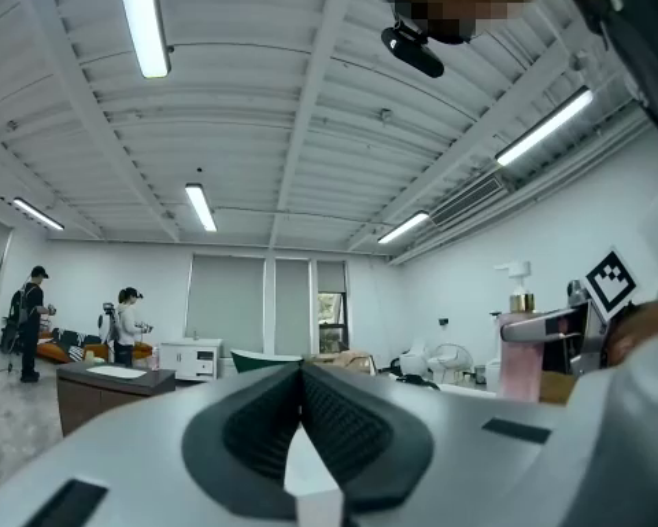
Work out how far the spot at x=309, y=262 is from the camera's viewpoint. Use m. Round it.
Approximately 4.6 metres.
Guess how far the spot at x=427, y=153 is from the lens. Use m. Round it.
It's about 2.1 metres away.
Report the depth value at the spot at x=213, y=179. Use m. Round it.
Its depth is about 2.2 metres.
